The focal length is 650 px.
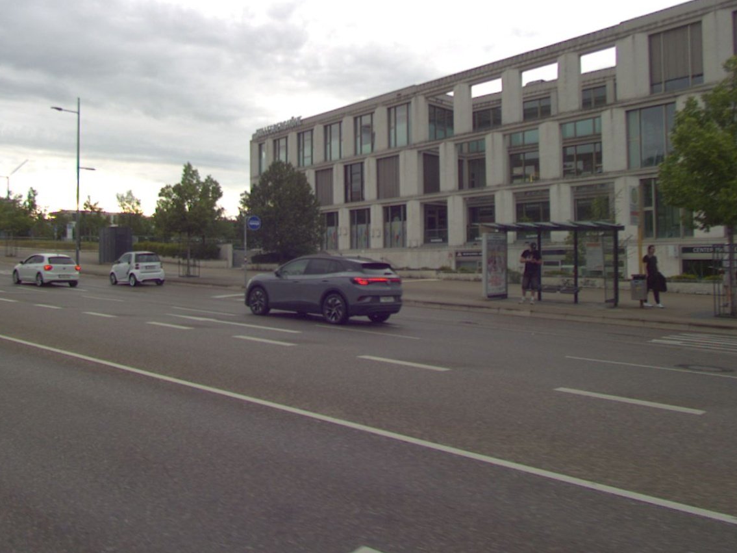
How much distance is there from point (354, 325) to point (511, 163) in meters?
41.0

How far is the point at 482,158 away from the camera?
54725mm

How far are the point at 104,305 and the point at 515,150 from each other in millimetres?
40743

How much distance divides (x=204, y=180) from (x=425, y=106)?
894 inches

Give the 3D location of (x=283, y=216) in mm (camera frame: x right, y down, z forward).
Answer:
(-5278, -3578, 39614)

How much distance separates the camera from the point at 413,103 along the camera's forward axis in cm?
5046

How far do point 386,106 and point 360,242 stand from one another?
11.4 metres

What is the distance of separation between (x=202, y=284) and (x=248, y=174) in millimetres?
41021

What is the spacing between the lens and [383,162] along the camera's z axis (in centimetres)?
5358

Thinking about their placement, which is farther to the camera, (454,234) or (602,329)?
(454,234)

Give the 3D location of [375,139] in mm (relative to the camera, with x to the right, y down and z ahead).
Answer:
(553, -11179, 53867)

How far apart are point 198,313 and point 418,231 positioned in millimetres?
35172

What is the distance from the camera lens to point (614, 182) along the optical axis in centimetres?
3900

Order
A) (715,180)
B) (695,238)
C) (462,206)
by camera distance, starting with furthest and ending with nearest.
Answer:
(462,206) > (695,238) > (715,180)

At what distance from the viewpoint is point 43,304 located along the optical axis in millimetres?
18249

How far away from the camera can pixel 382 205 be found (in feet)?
175

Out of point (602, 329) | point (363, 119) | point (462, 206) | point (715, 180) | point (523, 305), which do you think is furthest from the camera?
point (363, 119)

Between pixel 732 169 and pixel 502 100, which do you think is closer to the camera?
pixel 732 169

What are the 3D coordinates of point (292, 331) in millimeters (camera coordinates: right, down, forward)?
(-1549, 1068, 13141)

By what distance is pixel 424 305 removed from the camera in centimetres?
1502

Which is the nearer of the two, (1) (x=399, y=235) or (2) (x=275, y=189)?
(2) (x=275, y=189)

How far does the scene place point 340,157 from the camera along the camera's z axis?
189 ft

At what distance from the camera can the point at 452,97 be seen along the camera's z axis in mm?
47645
